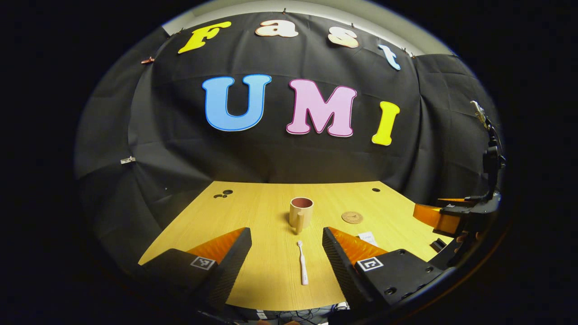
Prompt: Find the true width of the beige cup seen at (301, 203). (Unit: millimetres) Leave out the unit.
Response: 72

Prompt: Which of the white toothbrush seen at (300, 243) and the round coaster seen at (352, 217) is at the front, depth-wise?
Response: white toothbrush

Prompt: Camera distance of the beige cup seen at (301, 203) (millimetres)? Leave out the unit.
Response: 477

